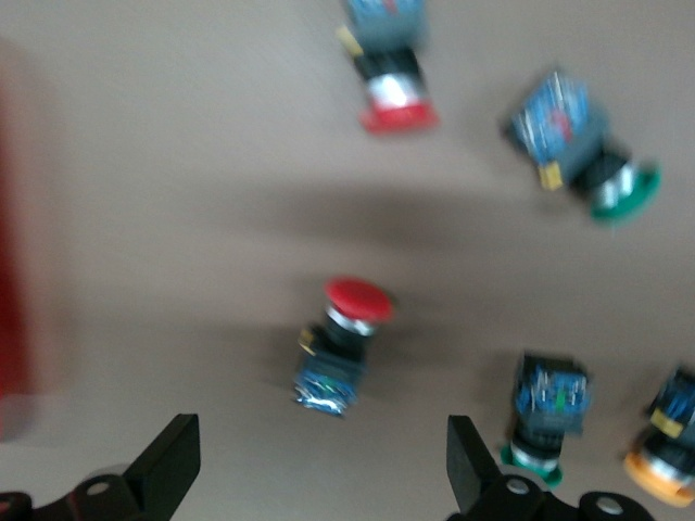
viewer distance to the surface at x=142, y=391 (mm): 282
viewer distance to the surface at x=422, y=142 (mm): 233
viewer distance to the surface at x=87, y=306 (mm): 264
